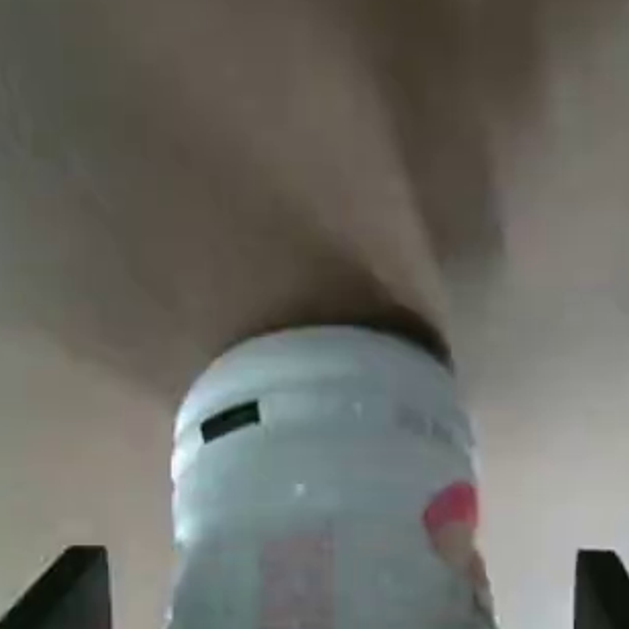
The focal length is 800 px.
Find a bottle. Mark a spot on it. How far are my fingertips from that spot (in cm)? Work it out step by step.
Where the fingertips would meet: pixel (347, 560), depth: about 15.6 cm
Bottle: pixel (333, 578), depth: about 12.6 cm
Forward = object depth - fingertip depth = 12.6 - 15.6 = -3.0 cm
Right of the fingertips: about -0.1 cm
Down from the fingertips: about -0.7 cm
Distance = sqrt(forward^2 + right^2 + down^2) = sqrt((-3.0)^2 + (-0.1)^2 + (-0.7)^2) = 3.1 cm
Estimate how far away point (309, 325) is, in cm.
16.1
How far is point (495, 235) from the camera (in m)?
0.145
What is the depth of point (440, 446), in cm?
14.9
